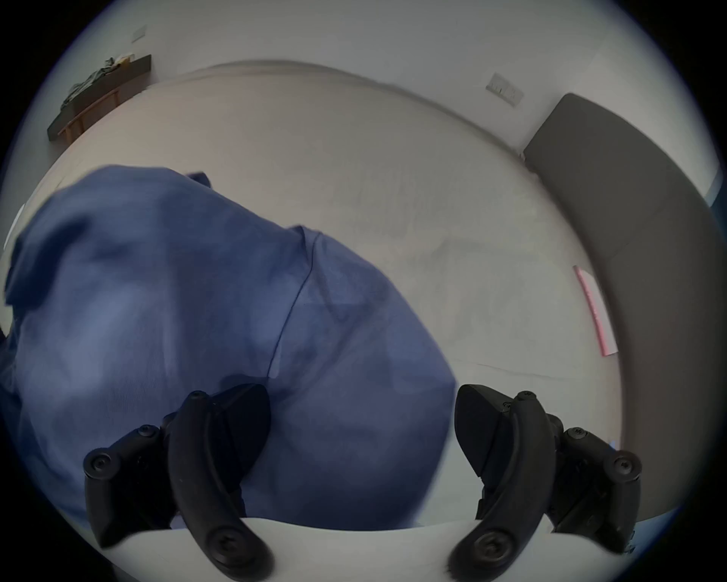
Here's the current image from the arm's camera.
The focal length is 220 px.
> Work out how far the point at (451, 368) is from the point at (529, 351). Measure in cm. Just the number.
10.7
> I'd like the distance from the camera to the point at (337, 211). Measure in cm. Just the number.
17.1
> In this picture, how far from the camera is the point at (463, 254)? Measure in cm. Just the number.
19.4
> Which is farther from the spot the photo was taken from, the point at (256, 114) or the point at (526, 226)?
point at (526, 226)
> Give the depth of the point at (451, 368) relative to the camera. Measure in cm. Just the number.
13.6
> The point at (529, 351) is how far from the camera? Measure in cm. Just the number.
16.7
> Along the viewing direction, how far away is the point at (499, 189)? Measure in cm. Just the number.
33.0
